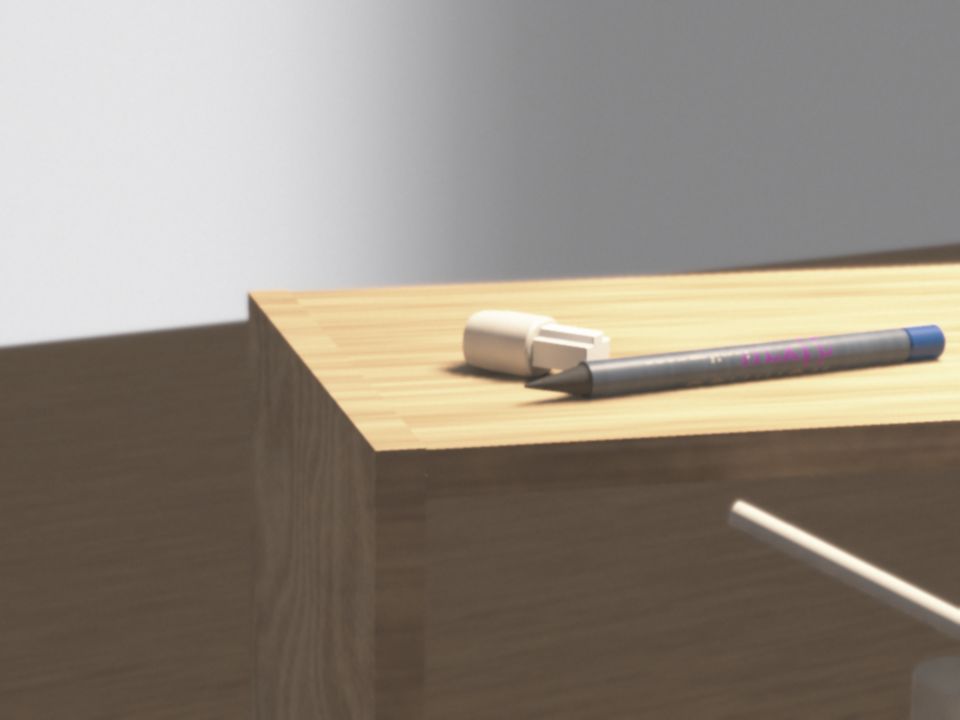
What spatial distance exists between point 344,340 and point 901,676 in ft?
9.586

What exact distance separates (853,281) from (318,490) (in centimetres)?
19.6

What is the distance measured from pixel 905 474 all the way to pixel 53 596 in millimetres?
1571

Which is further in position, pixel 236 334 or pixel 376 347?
pixel 236 334

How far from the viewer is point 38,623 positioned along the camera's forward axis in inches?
142.64

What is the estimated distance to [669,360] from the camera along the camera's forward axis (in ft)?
1.948

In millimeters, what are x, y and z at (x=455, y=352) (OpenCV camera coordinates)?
(-6, -2, 632)

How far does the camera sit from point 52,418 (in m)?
4.733

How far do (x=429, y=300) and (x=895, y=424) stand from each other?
0.165 metres

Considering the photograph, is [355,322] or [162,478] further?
[162,478]

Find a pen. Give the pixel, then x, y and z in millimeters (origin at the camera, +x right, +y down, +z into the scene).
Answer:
(745, 362), at (64, 1, 602)

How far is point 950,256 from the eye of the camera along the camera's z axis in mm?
6412

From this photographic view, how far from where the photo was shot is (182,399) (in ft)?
16.031

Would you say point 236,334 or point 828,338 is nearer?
point 828,338

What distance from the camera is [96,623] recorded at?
11.898ft

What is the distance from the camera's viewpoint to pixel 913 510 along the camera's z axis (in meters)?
4.232

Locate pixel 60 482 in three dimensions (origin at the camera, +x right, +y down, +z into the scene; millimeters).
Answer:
(-725, 212, 4321)

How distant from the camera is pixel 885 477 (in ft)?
14.517
